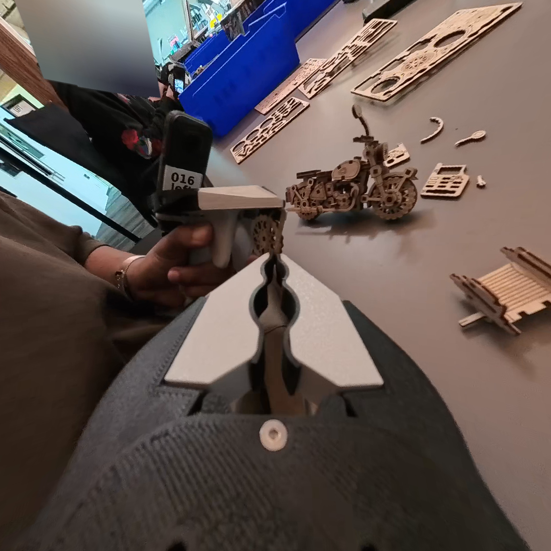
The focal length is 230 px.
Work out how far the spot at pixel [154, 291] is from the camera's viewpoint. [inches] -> 9.5
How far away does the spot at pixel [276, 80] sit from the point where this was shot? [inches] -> 22.3
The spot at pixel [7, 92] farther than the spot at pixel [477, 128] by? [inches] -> 148.2
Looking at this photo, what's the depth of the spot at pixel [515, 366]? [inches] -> 4.7
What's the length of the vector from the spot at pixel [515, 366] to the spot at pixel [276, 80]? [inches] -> 27.6
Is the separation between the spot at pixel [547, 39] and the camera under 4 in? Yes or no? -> No.
